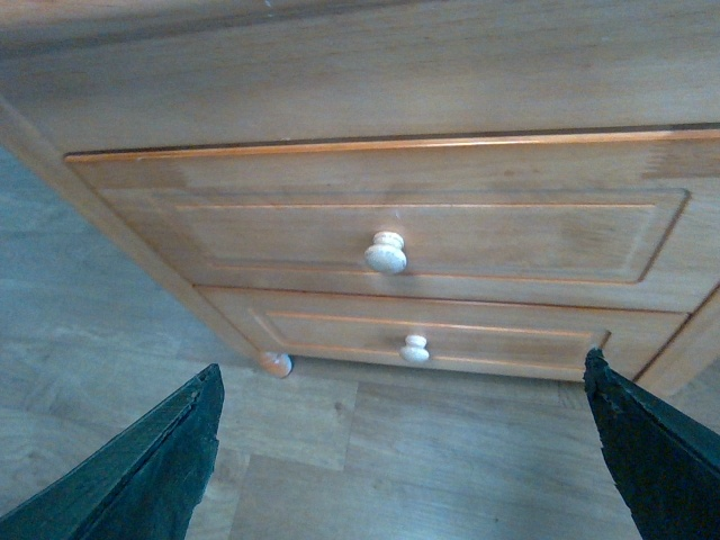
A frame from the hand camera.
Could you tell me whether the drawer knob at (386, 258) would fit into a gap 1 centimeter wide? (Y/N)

N

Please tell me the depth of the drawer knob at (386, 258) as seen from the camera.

26.5 centimeters

